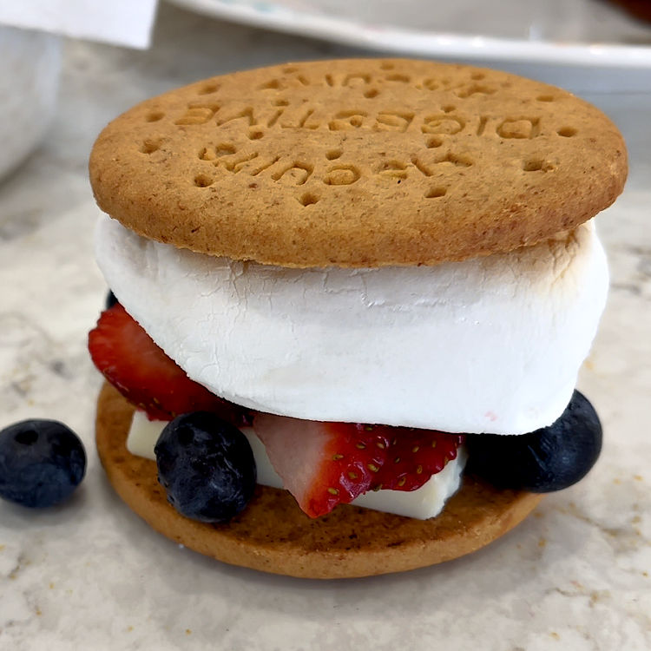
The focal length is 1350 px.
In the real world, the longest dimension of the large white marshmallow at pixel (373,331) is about 60 millimetres.
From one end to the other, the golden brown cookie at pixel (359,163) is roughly 69 millimetres.
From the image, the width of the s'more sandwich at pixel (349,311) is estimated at 73 millimetres.
